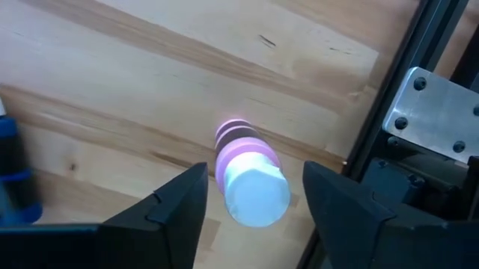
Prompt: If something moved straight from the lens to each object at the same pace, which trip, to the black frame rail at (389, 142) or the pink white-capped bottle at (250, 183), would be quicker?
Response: The pink white-capped bottle

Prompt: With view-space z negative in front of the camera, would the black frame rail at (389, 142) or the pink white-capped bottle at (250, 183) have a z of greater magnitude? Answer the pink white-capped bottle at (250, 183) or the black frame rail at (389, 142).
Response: The black frame rail

